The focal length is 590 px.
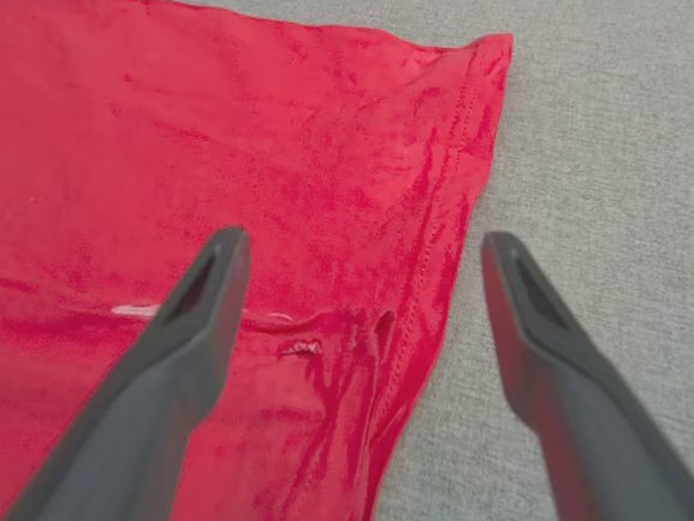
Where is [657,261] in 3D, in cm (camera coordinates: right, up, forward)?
(10.7, 0.0, 20.5)

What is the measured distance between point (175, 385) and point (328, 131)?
173mm

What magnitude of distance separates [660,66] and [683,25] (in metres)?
0.046

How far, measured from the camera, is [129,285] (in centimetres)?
20.1

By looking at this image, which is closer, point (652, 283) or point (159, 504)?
point (159, 504)

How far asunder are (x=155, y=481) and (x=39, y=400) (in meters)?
0.133

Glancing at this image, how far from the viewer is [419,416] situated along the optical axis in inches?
7.07

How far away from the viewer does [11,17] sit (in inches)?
11.08

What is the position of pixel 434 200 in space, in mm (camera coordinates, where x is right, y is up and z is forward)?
(32, 22, 213)

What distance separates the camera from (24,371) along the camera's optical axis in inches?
7.43

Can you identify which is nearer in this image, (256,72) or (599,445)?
(599,445)

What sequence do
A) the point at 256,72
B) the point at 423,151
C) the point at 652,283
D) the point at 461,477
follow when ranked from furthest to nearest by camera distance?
the point at 256,72 > the point at 423,151 > the point at 652,283 > the point at 461,477

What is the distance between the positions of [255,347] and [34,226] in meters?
0.100

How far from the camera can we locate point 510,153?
232 mm

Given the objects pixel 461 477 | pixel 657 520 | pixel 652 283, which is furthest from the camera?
pixel 652 283

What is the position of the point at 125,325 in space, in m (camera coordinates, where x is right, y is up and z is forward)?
(-0.071, -0.021, 0.192)

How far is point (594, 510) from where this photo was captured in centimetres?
6.9

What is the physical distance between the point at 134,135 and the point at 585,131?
18.6cm

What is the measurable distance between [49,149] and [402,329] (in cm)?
16.1

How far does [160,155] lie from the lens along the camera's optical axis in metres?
0.232

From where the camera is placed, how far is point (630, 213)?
0.708 feet

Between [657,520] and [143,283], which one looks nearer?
[657,520]

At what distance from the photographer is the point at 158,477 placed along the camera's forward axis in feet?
0.236
